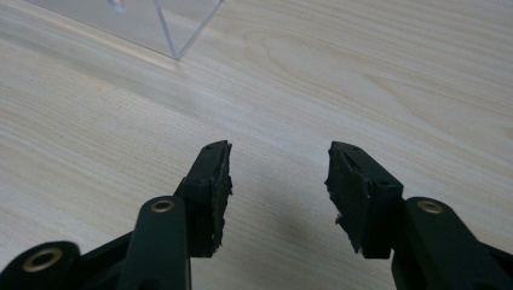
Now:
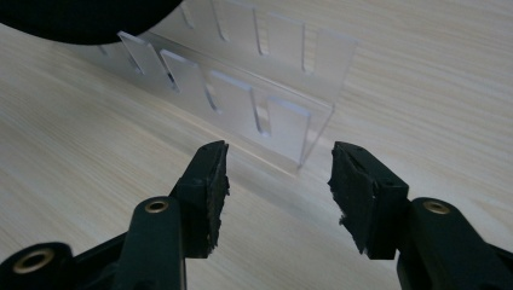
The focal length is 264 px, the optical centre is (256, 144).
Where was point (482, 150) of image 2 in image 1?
[376, 28]
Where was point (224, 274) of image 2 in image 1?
[82, 176]
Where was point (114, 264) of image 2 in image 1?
on the gripper
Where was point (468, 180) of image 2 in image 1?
[362, 57]
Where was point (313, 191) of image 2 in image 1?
[195, 80]
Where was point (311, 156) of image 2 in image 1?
[194, 45]
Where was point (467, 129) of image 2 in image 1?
[363, 10]
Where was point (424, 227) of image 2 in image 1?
on the gripper
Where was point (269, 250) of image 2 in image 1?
[139, 145]
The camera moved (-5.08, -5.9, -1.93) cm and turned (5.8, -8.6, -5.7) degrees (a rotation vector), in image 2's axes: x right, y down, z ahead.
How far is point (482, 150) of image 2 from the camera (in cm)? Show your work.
In image 1: (376, 28)
Lens distortion: small
Corrected for the turn = (376, 28) rotated by (-5.8, 8.6, 5.7) degrees = (432, 65)
Disparity in y = 65 - 150 = -85 px
Pixels from centre = 65 - 144 = -79 px
Depth = (focal length * move down - pixels from centre * move ahead) / disparity = (264 * (-5.9) - (-79) * (-1.93)) / (-85) = (-1557.6 - 152.47) / (-85) = -1710.07 / (-85) = 20.1 cm
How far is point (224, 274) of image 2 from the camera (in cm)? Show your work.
In image 1: (82, 176)
Lens distortion: small
Corrected for the turn = (82, 176) rotated by (-5.8, 8.6, 5.7) degrees = (129, 185)
Disparity in x = 129 - 224 = -95 px
Pixels from centre = 129 - 256 = -127 px
Depth = (focal length * move right - pixels from centre * move ahead) / disparity = (264 * (-5.08) - (-127) * (-1.93)) / (-95) = (-1341.12 - 245.11) / (-95) = -1586.23 / (-95) = 16.7 cm
